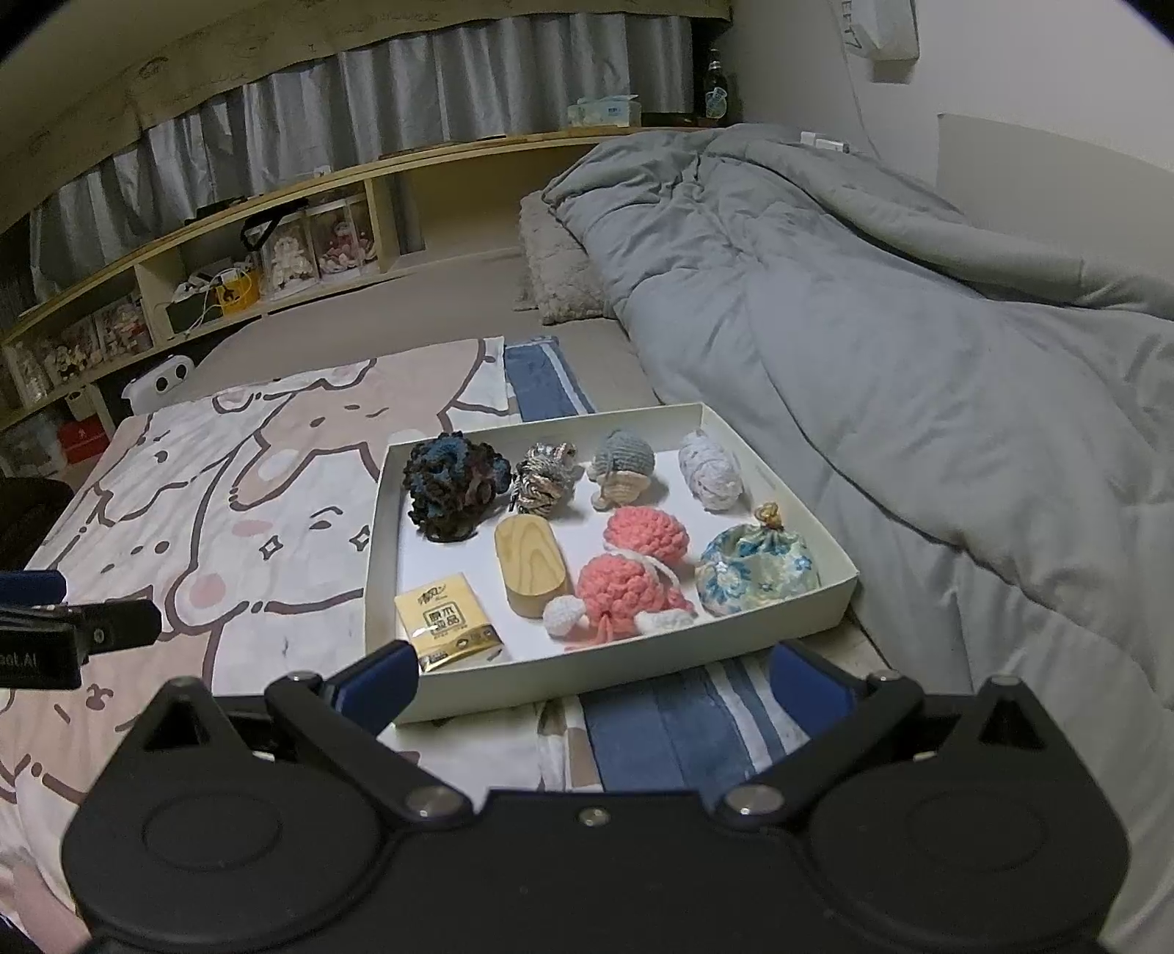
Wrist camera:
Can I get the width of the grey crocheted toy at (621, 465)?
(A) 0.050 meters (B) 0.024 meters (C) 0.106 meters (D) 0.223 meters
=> A
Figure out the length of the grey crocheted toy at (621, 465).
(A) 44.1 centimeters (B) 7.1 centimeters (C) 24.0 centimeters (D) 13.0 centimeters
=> B
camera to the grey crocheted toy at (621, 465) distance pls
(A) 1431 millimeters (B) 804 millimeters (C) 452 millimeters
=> C
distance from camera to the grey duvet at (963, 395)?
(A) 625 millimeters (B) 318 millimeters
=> B
